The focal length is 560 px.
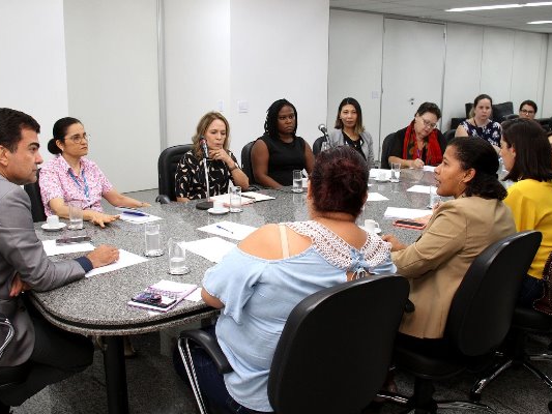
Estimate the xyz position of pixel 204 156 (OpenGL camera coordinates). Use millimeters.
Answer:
(-445, 313, -3490)

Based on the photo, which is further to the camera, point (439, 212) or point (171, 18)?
point (171, 18)

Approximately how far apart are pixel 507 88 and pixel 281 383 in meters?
12.4

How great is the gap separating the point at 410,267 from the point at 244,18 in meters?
4.59

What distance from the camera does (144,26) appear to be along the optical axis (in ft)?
21.5

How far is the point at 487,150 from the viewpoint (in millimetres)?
2139

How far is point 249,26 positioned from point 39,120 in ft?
8.22

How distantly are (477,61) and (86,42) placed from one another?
8.13 m

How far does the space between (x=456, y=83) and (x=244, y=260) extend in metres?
10.4

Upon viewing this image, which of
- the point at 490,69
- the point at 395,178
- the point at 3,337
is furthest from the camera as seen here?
the point at 490,69

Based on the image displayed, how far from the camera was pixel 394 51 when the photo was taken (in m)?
9.51

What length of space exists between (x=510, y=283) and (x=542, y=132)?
909mm

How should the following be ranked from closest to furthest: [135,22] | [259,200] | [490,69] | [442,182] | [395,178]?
[442,182] < [259,200] < [395,178] < [135,22] < [490,69]

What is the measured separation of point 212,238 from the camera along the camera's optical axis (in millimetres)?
2492

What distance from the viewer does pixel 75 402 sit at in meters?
2.46

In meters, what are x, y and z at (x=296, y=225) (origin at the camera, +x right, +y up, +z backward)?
(0.06, -0.05, -1.52)

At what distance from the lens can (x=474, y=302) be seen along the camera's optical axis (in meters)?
1.87

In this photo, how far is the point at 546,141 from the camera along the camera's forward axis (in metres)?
2.54

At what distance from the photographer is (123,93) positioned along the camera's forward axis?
21.5 feet

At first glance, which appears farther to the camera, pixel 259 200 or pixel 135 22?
pixel 135 22

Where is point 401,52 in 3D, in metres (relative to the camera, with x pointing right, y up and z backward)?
(2.16, 2.67, -9.65)

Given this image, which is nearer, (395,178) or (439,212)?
(439,212)

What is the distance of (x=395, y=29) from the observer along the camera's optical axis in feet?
31.0
